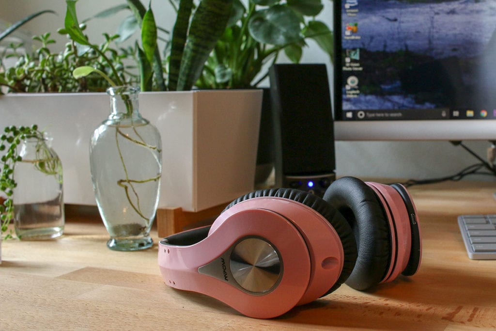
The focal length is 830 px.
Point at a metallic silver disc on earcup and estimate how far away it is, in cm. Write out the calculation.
Location: (255, 265)
Opposite edges: (242, 240), (269, 290)
Span in the image = sqrt((269 - 242)^2 + (290 - 240)^2) = 57 px
Real span: about 4.0 cm
Depth = focal length * real span / span in the image = 830 * 4.0 / 57 = 58.2 cm
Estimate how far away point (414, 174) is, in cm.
116.3
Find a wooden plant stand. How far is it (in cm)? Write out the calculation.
Location: (184, 219)
Opposite edges: (157, 224), (227, 204)
Span in the image = sqrt((227 - 157)^2 + (224 - 204)^2) = 73 px
Real span: about 7.5 cm
Depth = focal length * real span / span in the image = 830 * 7.5 / 73 = 85.3 cm
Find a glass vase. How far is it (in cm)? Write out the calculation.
Location: (127, 171)
Opposite edges: (122, 86), (130, 250)
Span in the image = sqrt((130 - 122)^2 + (250 - 86)^2) = 164 px
Real span: about 15.7 cm
Depth = focal length * real span / span in the image = 830 * 15.7 / 164 = 79.5 cm
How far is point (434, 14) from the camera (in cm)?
90.3
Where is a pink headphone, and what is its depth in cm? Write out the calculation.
Location: (297, 246)
Opposite edges: (160, 270), (418, 225)
Span in the image = sqrt((418 - 160)^2 + (270 - 225)^2) = 262 px
Real span: about 19.2 cm
Depth = focal length * real span / span in the image = 830 * 19.2 / 262 = 60.8 cm
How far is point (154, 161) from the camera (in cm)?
80.0
